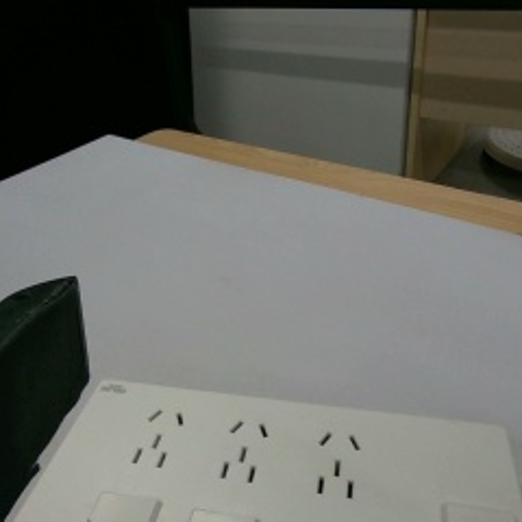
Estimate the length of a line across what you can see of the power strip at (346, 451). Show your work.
Physical size ≈ 21.2 cm
Edge pixels: (57, 451), (510, 451)
Size in pixels = 510 - 57 = 453 px
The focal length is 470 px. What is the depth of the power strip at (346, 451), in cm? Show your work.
Depth = focal length · physical size / size in pixels = 470 · 21.2 / 453 = 22.0 cm
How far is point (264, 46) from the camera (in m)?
1.62
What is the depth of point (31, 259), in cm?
42.4
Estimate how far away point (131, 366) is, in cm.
30.5
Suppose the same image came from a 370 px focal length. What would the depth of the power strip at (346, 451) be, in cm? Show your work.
Depth = focal length · physical size / size in pixels = 370 · 21.2 / 453 = 17.3 cm
